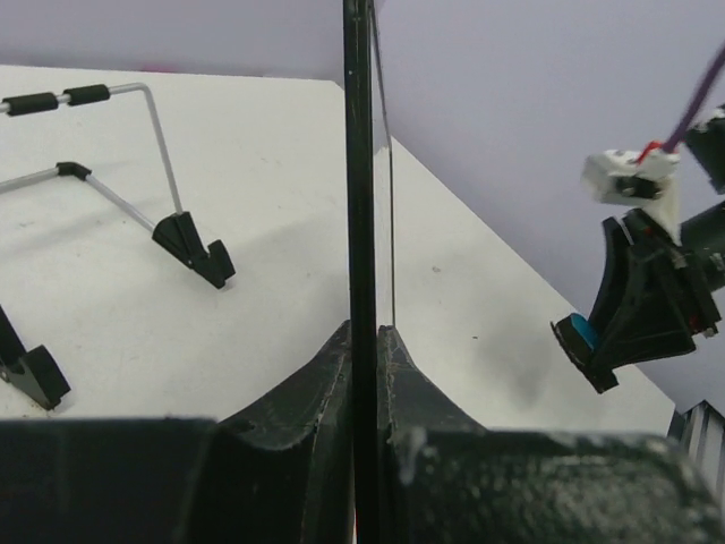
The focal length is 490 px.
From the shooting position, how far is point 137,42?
55.9cm

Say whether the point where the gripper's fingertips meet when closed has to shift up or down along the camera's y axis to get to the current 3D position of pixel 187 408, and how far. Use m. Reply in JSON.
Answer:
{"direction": "down", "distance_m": 0.071}

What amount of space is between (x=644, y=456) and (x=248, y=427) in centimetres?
5.4

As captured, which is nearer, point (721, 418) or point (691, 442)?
point (691, 442)

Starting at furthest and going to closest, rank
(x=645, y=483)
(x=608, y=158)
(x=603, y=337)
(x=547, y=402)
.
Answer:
(x=547, y=402) → (x=603, y=337) → (x=608, y=158) → (x=645, y=483)

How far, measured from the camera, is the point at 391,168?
0.689 metres

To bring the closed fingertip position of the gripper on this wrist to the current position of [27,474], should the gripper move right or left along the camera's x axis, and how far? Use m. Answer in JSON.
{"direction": "left", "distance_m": 0.025}

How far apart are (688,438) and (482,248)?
1.126 feet

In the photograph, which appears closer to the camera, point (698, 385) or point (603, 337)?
point (603, 337)

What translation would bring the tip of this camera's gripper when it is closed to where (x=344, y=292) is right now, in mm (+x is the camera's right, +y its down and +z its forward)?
(-19, 1, 323)

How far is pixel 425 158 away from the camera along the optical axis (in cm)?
79.0

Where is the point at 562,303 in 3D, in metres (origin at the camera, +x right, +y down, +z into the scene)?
(0.273, 0.042, 0.652)

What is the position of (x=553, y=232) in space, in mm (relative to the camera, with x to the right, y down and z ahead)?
(275, -56, 691)

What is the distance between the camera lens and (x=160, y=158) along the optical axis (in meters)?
0.487

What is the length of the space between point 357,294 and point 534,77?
2.149ft

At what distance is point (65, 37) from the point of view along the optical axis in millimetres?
506

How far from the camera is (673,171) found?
12.25 inches

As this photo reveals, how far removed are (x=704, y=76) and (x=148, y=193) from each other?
601 millimetres

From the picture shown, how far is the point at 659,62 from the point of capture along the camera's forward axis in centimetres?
55.7

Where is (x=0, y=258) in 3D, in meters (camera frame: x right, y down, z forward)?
(-0.245, -0.009, 0.342)

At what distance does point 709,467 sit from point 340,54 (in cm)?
76.3

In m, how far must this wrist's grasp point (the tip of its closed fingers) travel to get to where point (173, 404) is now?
0.226

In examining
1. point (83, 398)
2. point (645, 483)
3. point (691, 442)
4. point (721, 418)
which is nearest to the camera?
point (645, 483)

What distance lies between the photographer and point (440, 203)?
0.689m

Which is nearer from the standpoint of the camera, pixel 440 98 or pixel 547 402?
pixel 547 402

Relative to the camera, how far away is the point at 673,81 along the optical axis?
553 millimetres
